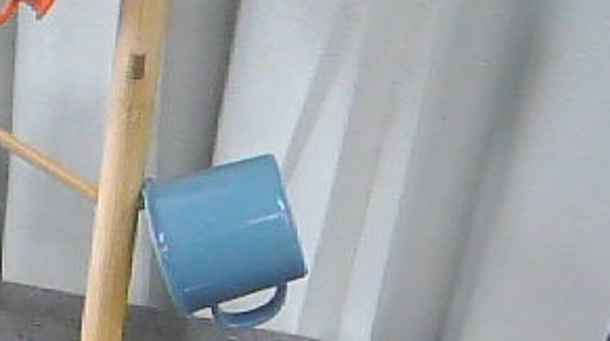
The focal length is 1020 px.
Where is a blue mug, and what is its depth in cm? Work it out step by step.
Position in the image: (221, 222)
Endpoints: (159, 263), (295, 229)
Span in the image = sqrt((295 - 159)**2 + (263 - 229)**2) = 140 px
Real span ~ 6.8 cm
Depth = focal length * real span / span in the image = 1020 * 6.8 / 140 = 49.5 cm
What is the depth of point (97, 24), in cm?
63.2
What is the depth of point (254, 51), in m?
0.623
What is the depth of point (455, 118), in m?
0.641
